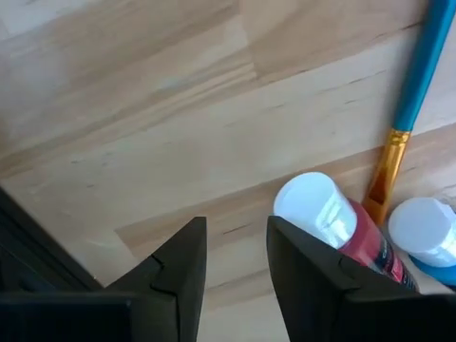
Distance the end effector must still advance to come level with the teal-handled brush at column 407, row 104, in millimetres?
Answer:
19
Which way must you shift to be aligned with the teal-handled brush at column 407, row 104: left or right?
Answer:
right
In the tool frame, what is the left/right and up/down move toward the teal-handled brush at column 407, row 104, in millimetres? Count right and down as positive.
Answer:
(63, -41)
